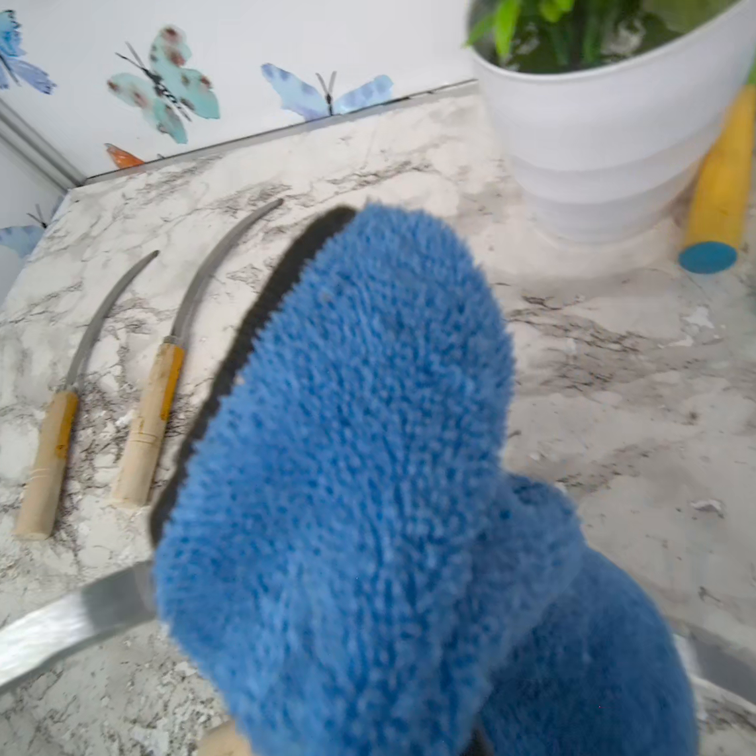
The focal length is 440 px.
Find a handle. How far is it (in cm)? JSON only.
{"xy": [34, 525], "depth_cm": 35.3}
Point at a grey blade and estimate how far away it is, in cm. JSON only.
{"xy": [224, 246], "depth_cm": 42.5}
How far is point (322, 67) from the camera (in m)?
0.44
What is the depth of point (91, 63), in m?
0.51
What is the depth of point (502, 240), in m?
0.30
